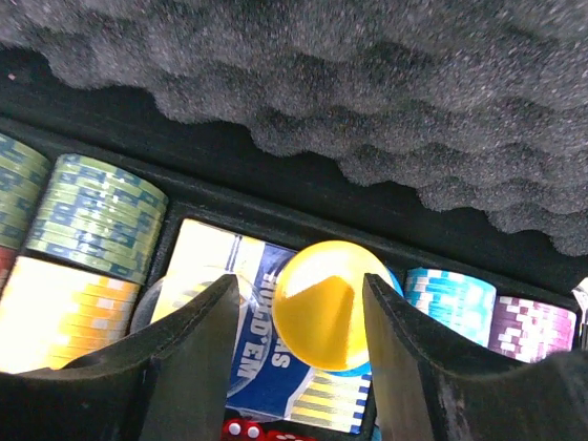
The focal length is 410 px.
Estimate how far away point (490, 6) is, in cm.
7.7
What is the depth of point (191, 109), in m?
0.142
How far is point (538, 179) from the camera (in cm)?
13.4
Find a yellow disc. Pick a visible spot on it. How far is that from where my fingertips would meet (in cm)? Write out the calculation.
Where the fingertips would meet: pixel (300, 285), depth ≈ 14.9 cm
Yellow disc: pixel (318, 307), depth ≈ 15.7 cm
Forward = object depth - fingertip depth = 15.7 - 14.9 = 0.8 cm
Right of the fingertips ≈ 0.6 cm
Down from the fingertips ≈ 0.9 cm
Straight-line distance = √(forward² + right² + down²) = √(0.8² + 0.6² + 0.9²) = 1.3 cm
